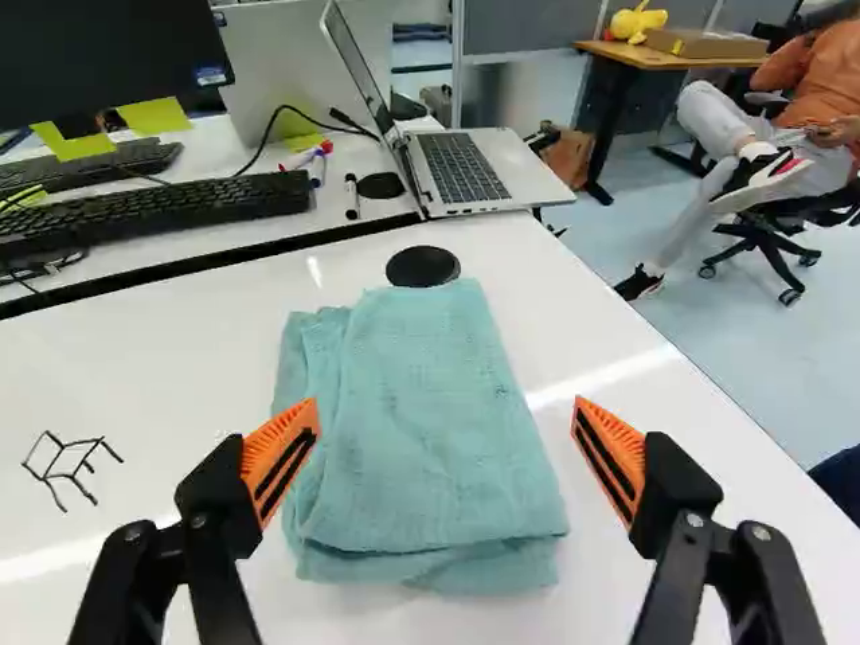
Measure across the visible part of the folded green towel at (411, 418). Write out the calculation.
Physical size ≈ 26.1 cm
Edge pixels: (394, 286), (434, 591)
Size in pixels = √((434 - 394)² + (591 - 286)²) = 308 px
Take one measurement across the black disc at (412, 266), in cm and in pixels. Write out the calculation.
Physical size ≈ 9.0 cm
Edge pixels: (386, 266), (460, 266)
Size in pixels = 460 - 386 = 74 px
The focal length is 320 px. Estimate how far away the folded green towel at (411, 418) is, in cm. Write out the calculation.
Depth = focal length × physical size / size in pixels = 320 × 26.1 / 308 = 27.1 cm
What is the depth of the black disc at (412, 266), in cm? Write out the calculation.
Depth = focal length × physical size / size in pixels = 320 × 9.0 / 74 = 38.9 cm
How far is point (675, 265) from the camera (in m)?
1.610
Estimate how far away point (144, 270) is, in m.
0.388
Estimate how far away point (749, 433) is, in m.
0.255
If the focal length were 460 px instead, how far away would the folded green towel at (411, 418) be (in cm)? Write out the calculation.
Depth = focal length × physical size / size in pixels = 460 × 26.1 / 308 = 39.0 cm
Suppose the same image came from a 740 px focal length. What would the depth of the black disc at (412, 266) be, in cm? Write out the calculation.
Depth = focal length × physical size / size in pixels = 740 × 9.0 / 74 = 90.0 cm
